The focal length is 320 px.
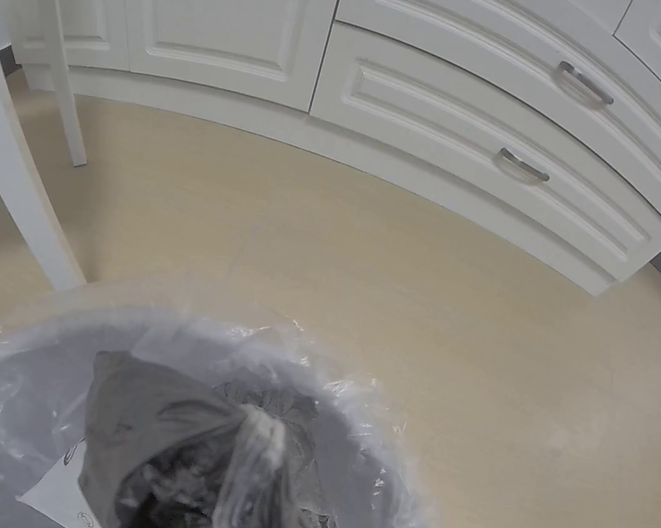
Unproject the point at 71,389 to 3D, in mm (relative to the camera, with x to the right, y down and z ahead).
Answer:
(-113, 53, 106)

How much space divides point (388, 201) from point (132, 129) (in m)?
0.55

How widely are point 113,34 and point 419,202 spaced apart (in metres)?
0.73

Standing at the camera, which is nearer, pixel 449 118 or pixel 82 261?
pixel 82 261

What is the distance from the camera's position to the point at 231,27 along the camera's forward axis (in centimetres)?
51.2

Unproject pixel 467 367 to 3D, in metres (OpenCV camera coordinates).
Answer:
(0.210, 0.145, 0.468)

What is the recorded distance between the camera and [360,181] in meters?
0.67

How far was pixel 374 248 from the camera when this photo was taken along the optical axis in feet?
1.82

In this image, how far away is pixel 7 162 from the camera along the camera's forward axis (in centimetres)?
13.3

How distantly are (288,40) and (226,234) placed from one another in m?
0.36

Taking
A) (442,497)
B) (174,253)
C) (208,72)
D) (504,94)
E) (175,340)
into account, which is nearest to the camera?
(175,340)

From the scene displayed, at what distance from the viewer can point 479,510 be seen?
33.8cm

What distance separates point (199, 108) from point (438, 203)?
0.54 m

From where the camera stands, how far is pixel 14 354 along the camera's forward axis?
84mm

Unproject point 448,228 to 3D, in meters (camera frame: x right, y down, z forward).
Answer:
(0.238, -0.074, 0.668)

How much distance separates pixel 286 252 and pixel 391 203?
0.882 ft

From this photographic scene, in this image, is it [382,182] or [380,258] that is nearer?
[380,258]

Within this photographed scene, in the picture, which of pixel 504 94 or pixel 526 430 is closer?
pixel 526 430

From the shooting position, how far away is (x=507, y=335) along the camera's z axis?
54.0cm

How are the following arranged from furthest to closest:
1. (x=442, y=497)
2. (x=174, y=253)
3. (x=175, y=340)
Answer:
1. (x=174, y=253)
2. (x=442, y=497)
3. (x=175, y=340)

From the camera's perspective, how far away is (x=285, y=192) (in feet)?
1.90

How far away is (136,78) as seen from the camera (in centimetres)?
60.2

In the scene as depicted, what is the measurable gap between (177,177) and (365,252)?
1.138ft
